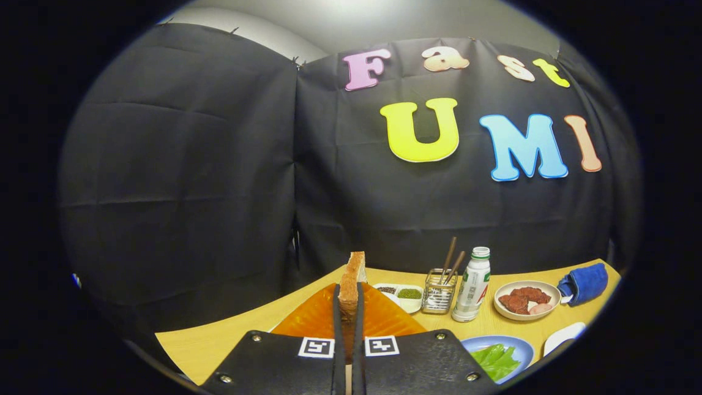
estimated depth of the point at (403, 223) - 68.9cm
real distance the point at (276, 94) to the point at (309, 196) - 59.7cm
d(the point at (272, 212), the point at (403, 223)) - 51.5cm
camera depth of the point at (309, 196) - 85.3cm
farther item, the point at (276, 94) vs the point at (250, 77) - The point at (276, 94)
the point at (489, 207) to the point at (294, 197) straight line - 80.5cm
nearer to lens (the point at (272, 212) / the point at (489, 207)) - The point at (489, 207)
